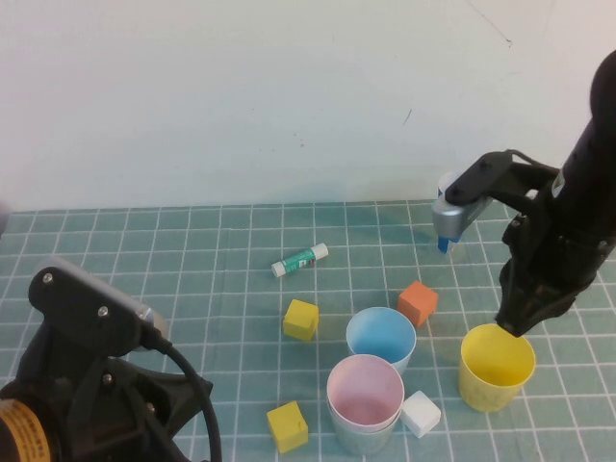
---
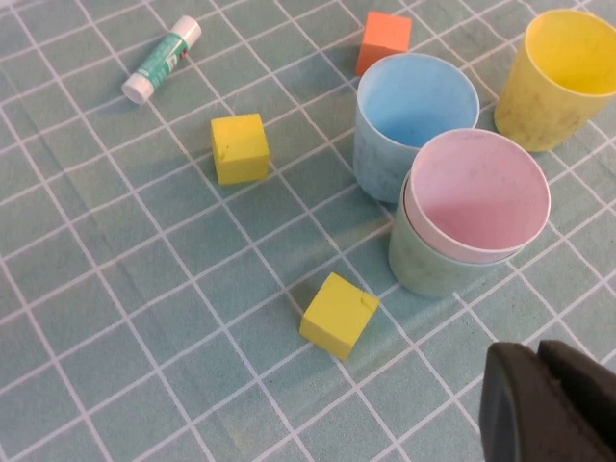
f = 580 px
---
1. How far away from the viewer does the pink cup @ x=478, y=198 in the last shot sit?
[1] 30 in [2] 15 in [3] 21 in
[2]
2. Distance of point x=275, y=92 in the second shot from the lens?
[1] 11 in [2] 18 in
[2]
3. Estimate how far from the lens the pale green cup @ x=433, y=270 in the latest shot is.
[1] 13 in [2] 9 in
[1]
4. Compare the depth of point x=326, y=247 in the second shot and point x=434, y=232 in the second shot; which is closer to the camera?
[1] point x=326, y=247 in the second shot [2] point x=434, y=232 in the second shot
[2]
